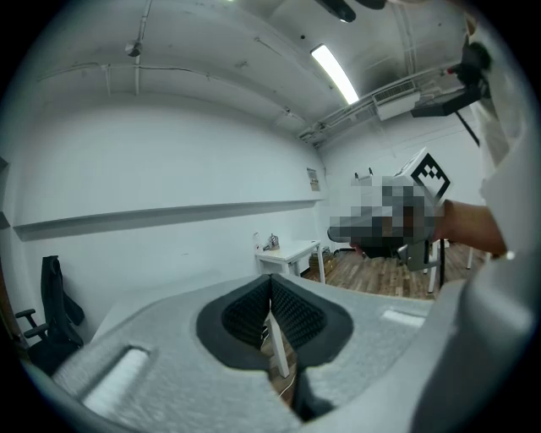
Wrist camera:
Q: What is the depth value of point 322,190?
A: 2.64 metres.
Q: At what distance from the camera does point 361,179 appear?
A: 2.35 metres.
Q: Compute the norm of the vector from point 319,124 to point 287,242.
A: 2.39 metres.
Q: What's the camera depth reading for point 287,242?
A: 1.82 metres.
